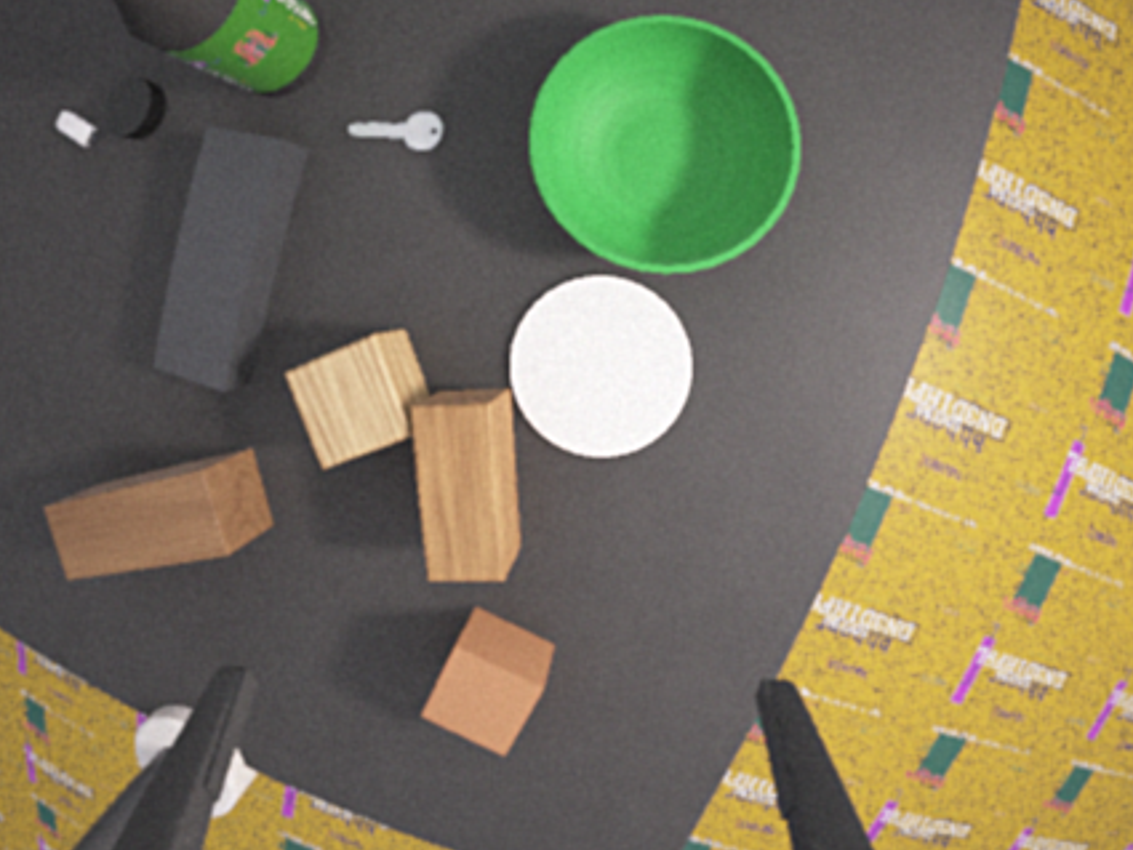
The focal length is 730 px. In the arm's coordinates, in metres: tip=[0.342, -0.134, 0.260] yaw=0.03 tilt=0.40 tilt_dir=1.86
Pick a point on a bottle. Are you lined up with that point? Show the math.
Bottle: pixel (203, 3)
Where the gripper would land: (589, 435)
Offset right in the image ≈ -0.159 m
Offset up in the image ≈ 0.206 m
Image right, in the arm's axes = (cos(yaw), sin(yaw)) = (cos(0.03), sin(0.03)) = (1.000, 0.030)
Image up, in the arm's axes = (-sin(yaw), cos(yaw)) = (-0.030, 1.000)
Move = offset right · image right + offset up · image up = -0.159 · (1.000, 0.030) + 0.206 · (-0.030, 1.000) = (-0.165, 0.201) m
Target = tip + move = (0.342, -0.134) + (-0.165, 0.201) = (0.177, 0.067) m
Length of the move = √((-0.165)² + 0.201²) = 0.260 m
Lined up (within 0.02 m)? 0.260 ≥ 0.02, so no
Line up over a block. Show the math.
Block: pixel (467, 483)
Where the gripper would land: (589, 435)
Offset right in the image ≈ -0.053 m
Offset up in the image ≈ -0.014 m
Image right, in the arm's axes = (cos(yaw), sin(yaw)) = (cos(0.03), sin(0.03)) = (1.000, 0.030)
Image up, in the arm's axes = (-sin(yaw), cos(yaw)) = (-0.030, 1.000)
Move = offset right · image right + offset up · image up = -0.053 · (1.000, 0.030) + (-0.014) · (-0.030, 1.000) = (-0.053, -0.016) m
Target = tip + move = (0.342, -0.134) + (-0.053, -0.016) = (0.289, -0.150) m
Length of the move = √((-0.053)² + (-0.016)²) = 0.055 m
Lined up already (within 0.02 m)? 0.055 ≥ 0.02, so no
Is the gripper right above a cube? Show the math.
Cube: pixel (358, 395)
Where the gripper would land: (589, 435)
Offset right in the image ≈ -0.108 m
Offset up in the image ≈ 0.026 m
Image right, in the arm's axes = (cos(yaw), sin(yaw)) = (cos(0.03), sin(0.03)) = (1.000, 0.030)
Image up, in the arm's axes = (-sin(yaw), cos(yaw)) = (-0.030, 1.000)
Move = offset right · image right + offset up · image up = -0.108 · (1.000, 0.030) + 0.026 · (-0.030, 1.000) = (-0.109, 0.023) m
Target = tip + move = (0.342, -0.134) + (-0.109, 0.023) = (0.233, -0.111) m
Length of the move = √((-0.109)² + 0.023²) = 0.111 m
Lined up (within 0.02 m)? 0.111 ≥ 0.02, so no
